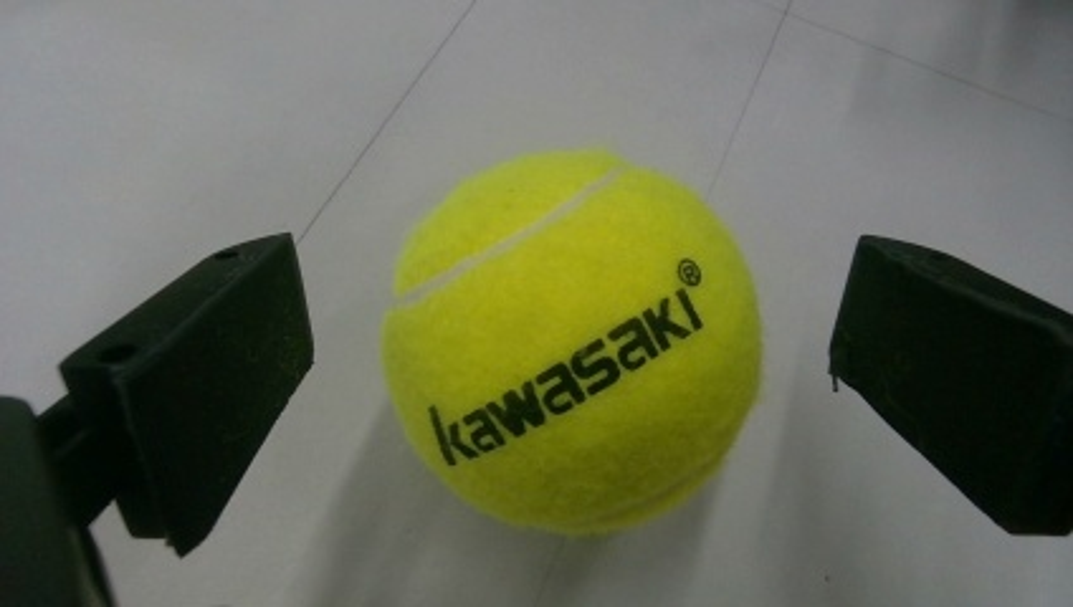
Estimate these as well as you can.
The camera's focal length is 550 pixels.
Edge to edge, the ball at (573,342) spans 6cm.
The ball at (573,342) has a depth from the camera of 7cm.
